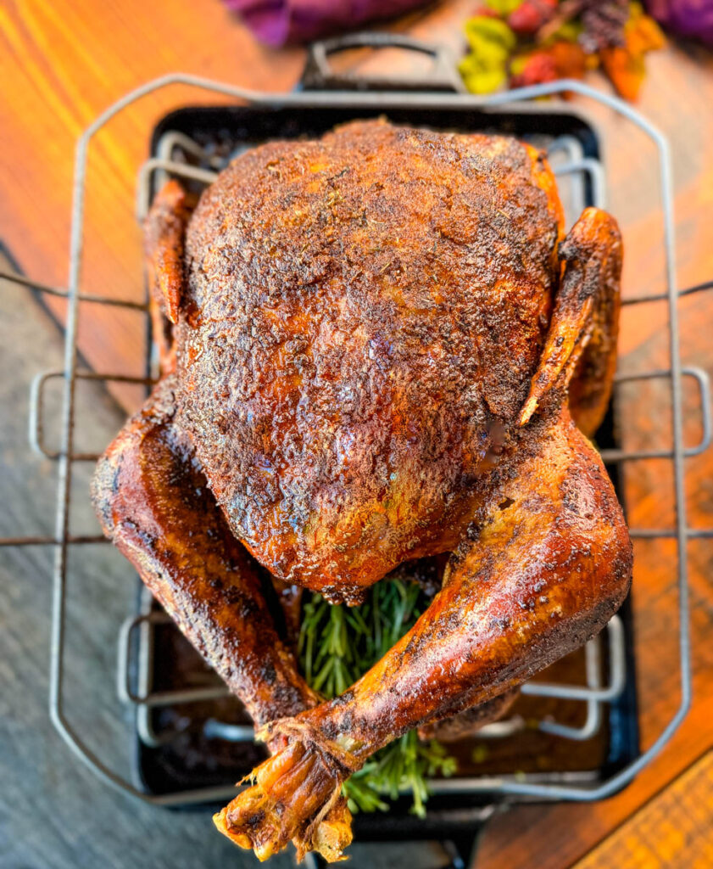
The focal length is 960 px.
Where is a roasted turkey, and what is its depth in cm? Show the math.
Pixel: (375, 439)
Endpoints: (322, 851), (411, 131)
Size in pixels = sqrt((411 - 322)^2 + (851 - 131)^2) = 725 px
Physical size ≈ 36.6 cm
Depth = focal length * physical size / size in pixels = 960 * 36.6 / 725 = 48.5 cm
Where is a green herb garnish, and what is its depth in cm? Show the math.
Pixel: (347, 663)
Endpoints: (350, 608), (420, 816)
Size in pixels = sqrt((420 - 350)^2 + (816 - 608)^2) = 219 px
Physical size ≈ 13.7 cm
Depth = focal length * physical size / size in pixels = 960 * 13.7 / 219 = 60.1 cm
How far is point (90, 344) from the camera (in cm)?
69.9
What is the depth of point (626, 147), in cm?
72.2
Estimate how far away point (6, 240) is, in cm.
69.5
